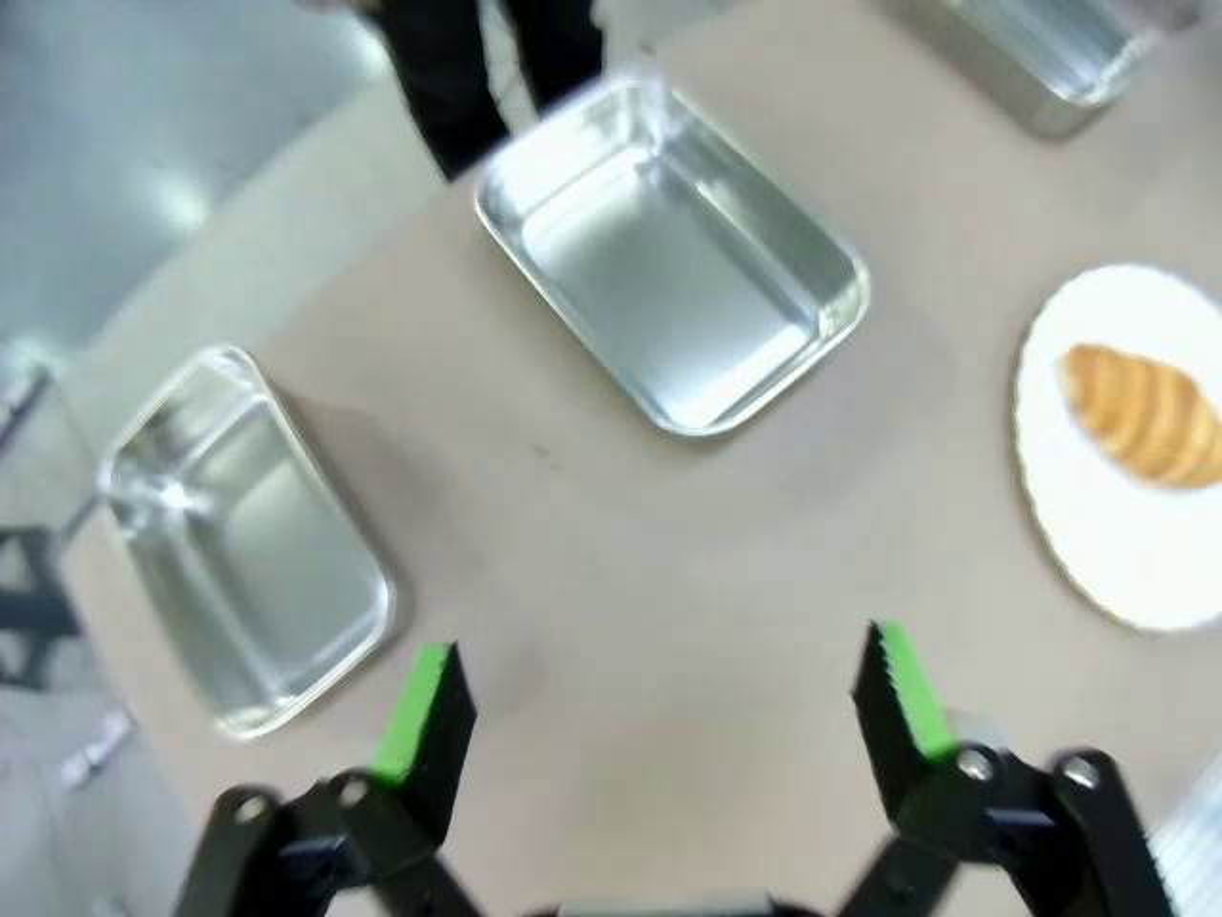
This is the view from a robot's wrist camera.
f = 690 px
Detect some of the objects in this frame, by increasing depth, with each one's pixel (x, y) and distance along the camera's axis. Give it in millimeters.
1. croissant: [1152, 417], 293 mm
2. white plate: [1148, 556], 311 mm
3. rectangular metal tray: [266, 591], 357 mm
4. rectangular metal tray: [703, 289], 363 mm
5. rectangular metal tray: [1054, 65], 377 mm

